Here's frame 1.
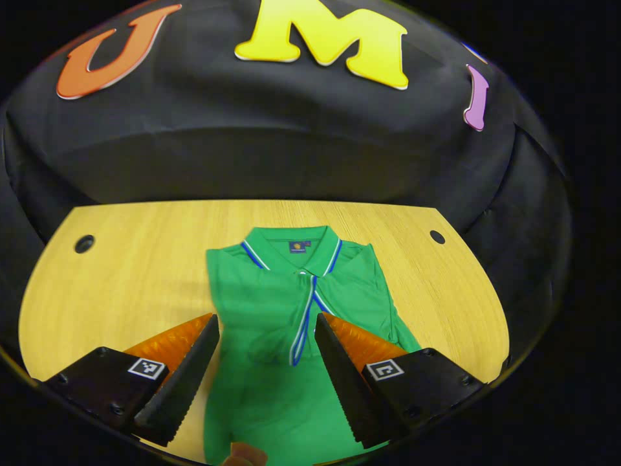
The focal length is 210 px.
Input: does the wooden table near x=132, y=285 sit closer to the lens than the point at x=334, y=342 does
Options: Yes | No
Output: No
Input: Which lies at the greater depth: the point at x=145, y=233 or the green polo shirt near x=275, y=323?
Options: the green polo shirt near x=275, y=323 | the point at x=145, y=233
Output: the point at x=145, y=233
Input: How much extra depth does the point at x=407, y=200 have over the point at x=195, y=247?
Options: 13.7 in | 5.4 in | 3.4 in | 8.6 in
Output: 8.6 in
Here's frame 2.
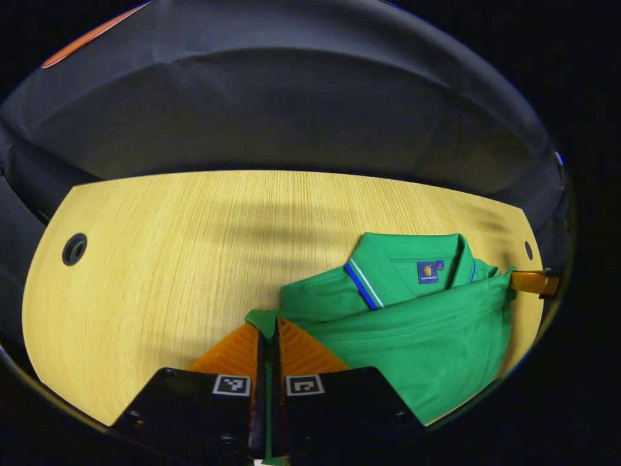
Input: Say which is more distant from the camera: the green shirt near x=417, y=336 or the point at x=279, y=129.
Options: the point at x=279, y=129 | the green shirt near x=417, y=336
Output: the point at x=279, y=129
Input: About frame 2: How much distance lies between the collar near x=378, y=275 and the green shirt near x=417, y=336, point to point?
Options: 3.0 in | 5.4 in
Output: 3.0 in
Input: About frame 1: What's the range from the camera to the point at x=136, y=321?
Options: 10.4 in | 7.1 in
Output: 7.1 in
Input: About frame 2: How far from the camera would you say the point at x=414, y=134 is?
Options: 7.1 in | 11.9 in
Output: 7.1 in
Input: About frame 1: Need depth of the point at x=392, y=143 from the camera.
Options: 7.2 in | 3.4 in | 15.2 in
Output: 15.2 in
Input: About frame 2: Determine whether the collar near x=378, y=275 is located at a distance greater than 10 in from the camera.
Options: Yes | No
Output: No
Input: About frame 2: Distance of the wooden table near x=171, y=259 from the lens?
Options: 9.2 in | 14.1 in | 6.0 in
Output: 6.0 in
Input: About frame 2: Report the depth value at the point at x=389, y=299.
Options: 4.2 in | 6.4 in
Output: 6.4 in
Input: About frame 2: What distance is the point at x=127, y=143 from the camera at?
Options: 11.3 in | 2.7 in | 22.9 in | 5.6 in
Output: 5.6 in
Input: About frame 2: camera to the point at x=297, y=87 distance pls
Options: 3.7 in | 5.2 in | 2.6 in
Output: 5.2 in
